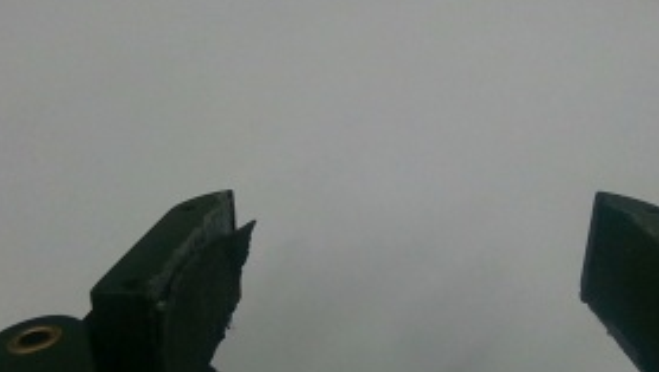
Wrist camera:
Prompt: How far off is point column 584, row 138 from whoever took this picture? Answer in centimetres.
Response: 23.3 cm

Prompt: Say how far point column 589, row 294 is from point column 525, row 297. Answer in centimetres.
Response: 8.1 cm

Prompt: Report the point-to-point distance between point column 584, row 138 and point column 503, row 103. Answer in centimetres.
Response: 4.1 cm

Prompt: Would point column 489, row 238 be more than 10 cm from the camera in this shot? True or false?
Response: true

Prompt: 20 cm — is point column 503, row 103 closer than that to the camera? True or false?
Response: false

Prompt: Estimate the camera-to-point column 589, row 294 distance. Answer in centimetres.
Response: 10.1 cm

